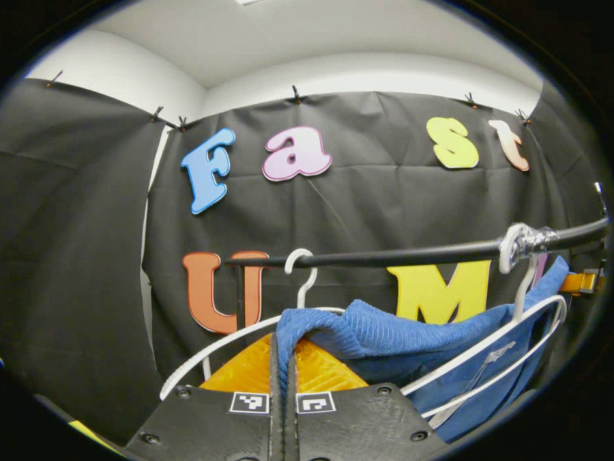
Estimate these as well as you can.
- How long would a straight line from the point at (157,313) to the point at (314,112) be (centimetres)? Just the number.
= 98
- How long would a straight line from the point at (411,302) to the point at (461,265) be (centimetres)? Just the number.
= 18
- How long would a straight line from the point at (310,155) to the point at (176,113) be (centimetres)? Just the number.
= 123
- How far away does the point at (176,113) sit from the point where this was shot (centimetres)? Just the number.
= 111
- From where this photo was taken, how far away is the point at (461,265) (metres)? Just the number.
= 0.46
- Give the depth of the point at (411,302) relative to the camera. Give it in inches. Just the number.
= 19
